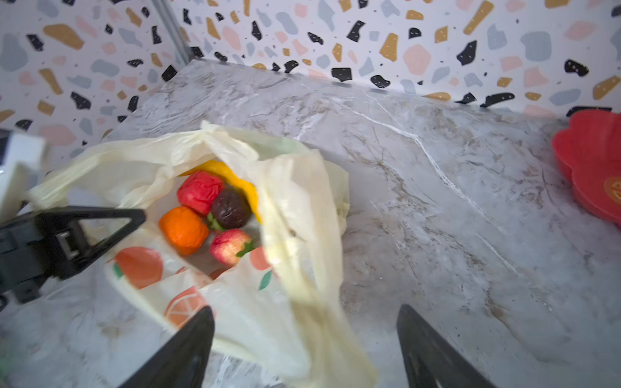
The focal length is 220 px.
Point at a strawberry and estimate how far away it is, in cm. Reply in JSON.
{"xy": [230, 246], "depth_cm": 30.7}
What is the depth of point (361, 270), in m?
0.316
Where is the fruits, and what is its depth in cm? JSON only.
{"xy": [200, 191], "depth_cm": 34.1}
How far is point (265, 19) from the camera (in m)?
0.541
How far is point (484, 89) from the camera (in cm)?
46.3
